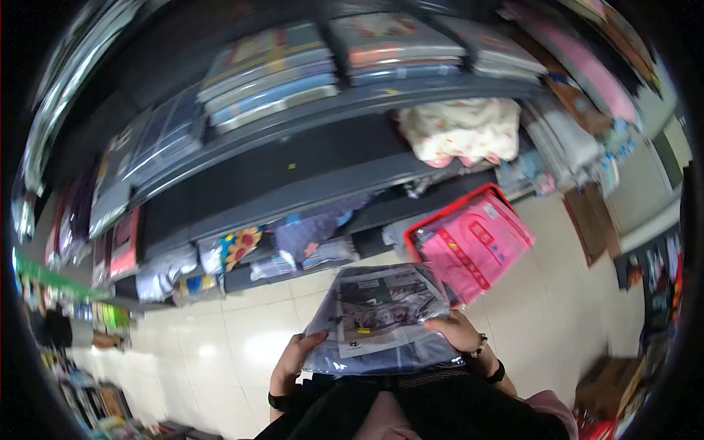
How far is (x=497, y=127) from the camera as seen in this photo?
1.962ft

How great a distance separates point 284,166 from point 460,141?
0.567m

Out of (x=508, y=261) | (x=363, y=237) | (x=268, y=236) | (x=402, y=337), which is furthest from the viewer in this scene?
(x=363, y=237)

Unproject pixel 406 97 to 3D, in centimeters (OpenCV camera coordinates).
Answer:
(10.6, -24.7, 41.0)

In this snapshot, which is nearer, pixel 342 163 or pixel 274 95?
pixel 274 95

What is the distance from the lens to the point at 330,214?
2.754 ft

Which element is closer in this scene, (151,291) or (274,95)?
(274,95)

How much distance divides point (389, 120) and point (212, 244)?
90.8 cm

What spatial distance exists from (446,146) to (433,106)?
0.459 feet

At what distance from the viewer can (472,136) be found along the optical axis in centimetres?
59.7

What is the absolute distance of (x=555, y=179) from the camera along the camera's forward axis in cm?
62.7

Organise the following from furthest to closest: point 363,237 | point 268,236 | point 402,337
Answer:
point 363,237
point 268,236
point 402,337

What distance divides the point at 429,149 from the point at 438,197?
18.37 inches

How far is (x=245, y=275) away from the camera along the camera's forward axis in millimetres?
1192

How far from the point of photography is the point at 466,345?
0.273m

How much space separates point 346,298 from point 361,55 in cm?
49.6

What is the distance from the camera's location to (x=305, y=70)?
0.321 meters

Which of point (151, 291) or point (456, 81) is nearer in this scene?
point (456, 81)

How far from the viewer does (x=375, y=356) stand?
301 mm

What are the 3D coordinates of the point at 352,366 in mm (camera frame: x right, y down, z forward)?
(-4, 232, 297)

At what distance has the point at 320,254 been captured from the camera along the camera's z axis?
3.912ft

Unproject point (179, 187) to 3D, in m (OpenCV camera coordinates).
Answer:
(-0.658, -0.116, 0.655)

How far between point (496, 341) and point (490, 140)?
122.9cm
